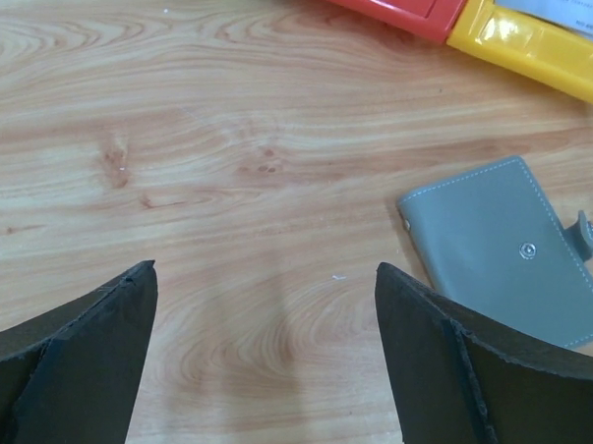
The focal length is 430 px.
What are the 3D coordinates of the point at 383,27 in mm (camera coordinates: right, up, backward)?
(59, 135, -296)

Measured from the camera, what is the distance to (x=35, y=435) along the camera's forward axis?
2.71 inches

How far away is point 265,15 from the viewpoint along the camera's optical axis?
28.9 cm

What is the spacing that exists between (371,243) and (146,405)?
0.147 metres

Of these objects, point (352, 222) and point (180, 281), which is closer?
point (180, 281)

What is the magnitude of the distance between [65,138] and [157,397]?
159 millimetres

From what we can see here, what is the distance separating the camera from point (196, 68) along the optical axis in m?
0.271

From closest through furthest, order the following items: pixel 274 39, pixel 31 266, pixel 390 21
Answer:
pixel 31 266 < pixel 390 21 < pixel 274 39

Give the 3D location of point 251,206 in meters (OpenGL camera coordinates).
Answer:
(-0.027, 0.009, -0.246)

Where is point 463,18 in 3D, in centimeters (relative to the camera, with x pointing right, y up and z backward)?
(9.7, 11.9, -25.2)

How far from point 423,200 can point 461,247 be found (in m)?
0.031

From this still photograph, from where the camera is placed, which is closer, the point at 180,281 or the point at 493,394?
the point at 493,394

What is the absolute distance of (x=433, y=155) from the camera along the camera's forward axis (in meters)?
0.269

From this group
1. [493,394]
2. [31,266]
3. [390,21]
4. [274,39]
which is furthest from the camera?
[274,39]

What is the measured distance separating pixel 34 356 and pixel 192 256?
16.5 centimetres

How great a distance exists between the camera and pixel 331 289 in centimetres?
23.6

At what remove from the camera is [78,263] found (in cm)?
22.5

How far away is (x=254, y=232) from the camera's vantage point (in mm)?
241

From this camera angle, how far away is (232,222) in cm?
24.1

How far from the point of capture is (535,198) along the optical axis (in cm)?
24.1

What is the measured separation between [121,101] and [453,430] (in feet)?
0.821

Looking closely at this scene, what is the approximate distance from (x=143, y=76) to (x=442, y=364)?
24.8 centimetres

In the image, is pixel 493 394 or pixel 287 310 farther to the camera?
pixel 287 310
